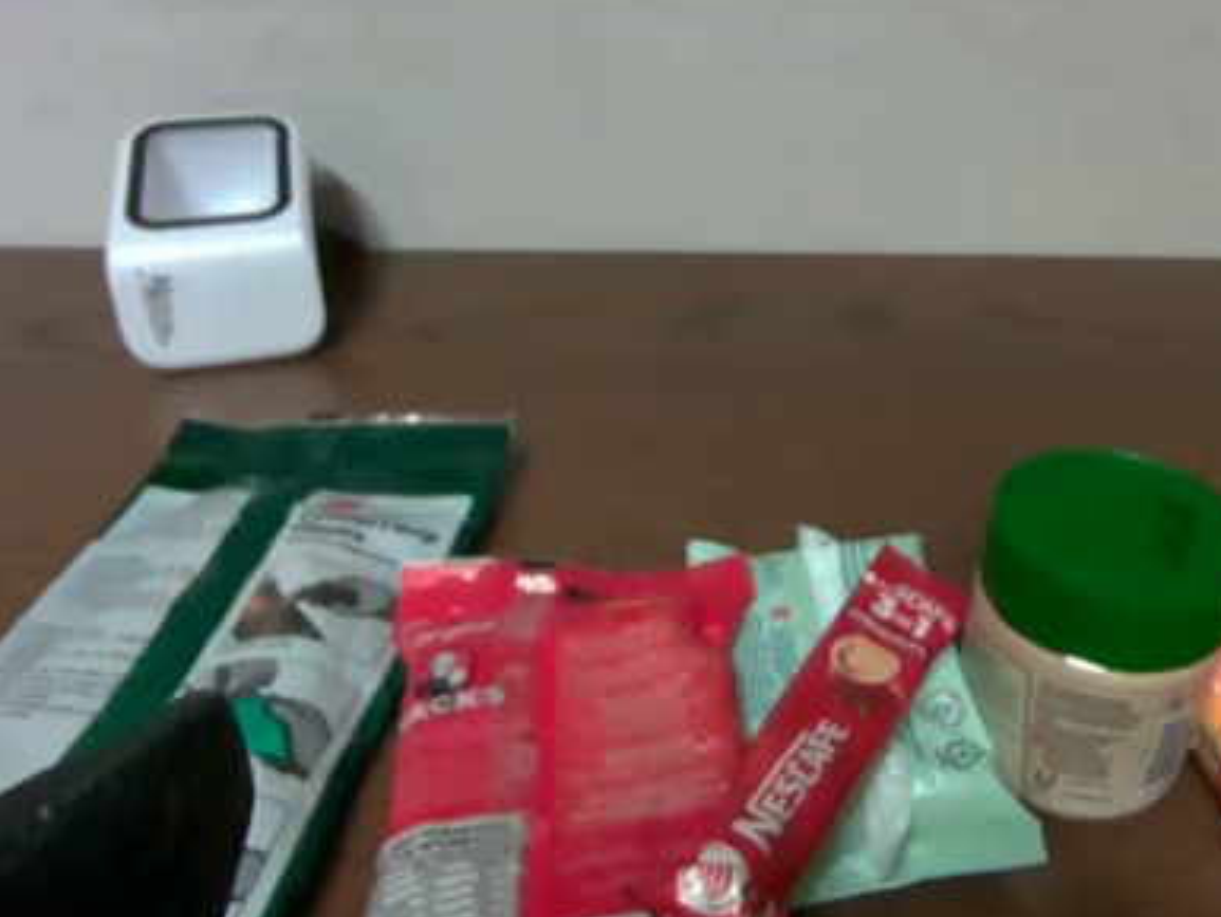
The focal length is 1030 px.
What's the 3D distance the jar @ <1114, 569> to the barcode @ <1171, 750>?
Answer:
~63 millimeters
